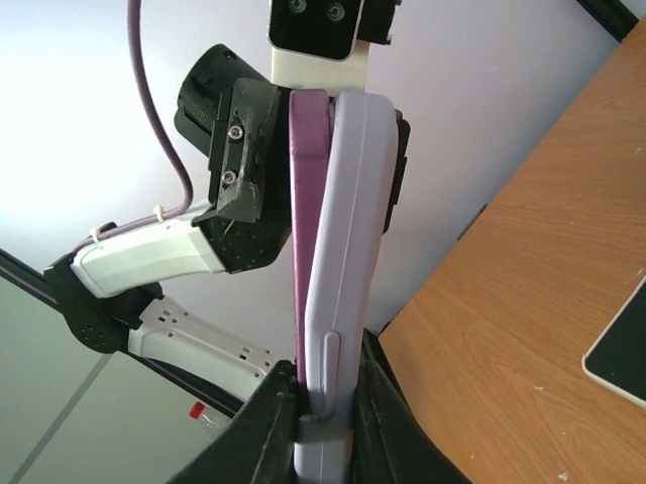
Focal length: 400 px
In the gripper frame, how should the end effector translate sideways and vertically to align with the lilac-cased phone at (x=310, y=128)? 0.004 metres to the left and 0.056 metres up
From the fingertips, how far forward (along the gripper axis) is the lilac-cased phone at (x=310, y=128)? 0.013 metres
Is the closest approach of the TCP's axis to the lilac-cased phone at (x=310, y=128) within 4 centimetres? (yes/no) no
